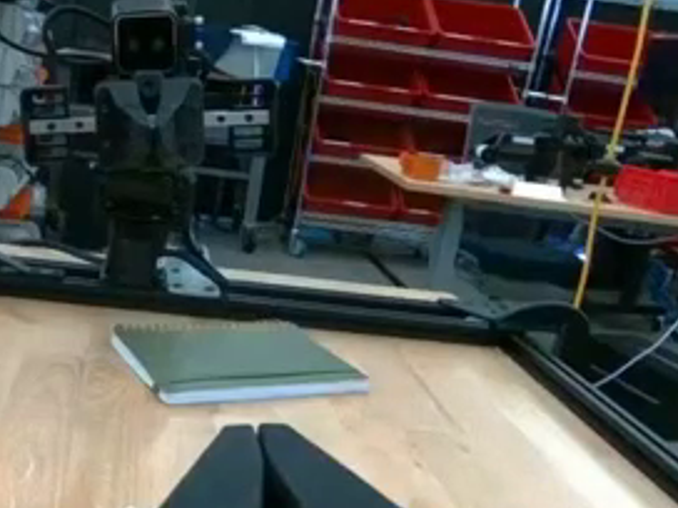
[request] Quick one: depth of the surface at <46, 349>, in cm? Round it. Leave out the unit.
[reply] 59
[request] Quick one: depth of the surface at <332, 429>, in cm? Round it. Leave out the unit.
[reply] 56
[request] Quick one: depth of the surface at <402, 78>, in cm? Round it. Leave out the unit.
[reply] 448
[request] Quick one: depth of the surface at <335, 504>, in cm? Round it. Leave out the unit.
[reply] 8
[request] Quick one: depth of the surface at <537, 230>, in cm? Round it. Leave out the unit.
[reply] 353
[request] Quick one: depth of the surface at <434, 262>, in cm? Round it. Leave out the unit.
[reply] 303
